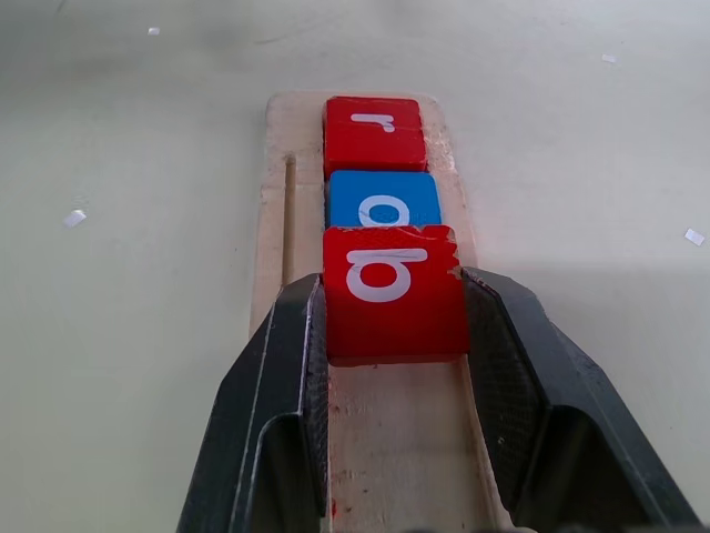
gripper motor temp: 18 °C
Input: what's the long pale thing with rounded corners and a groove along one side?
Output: a wooden tray or board
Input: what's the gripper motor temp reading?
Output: 18 °C
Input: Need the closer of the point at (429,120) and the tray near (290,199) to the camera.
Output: tray near (290,199)
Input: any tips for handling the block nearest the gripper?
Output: grip it gently by its sides, keep it level
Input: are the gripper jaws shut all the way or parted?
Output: parted, with a block between them
